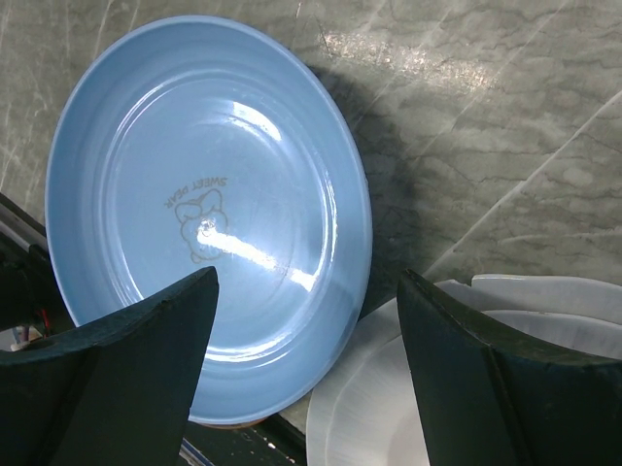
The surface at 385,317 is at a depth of 158 millimetres.
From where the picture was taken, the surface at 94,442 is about 73 millimetres away.
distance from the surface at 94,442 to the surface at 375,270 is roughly 150 millimetres
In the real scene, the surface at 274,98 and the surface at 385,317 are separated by 110 millimetres, point to point.
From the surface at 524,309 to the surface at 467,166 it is 70 millimetres.
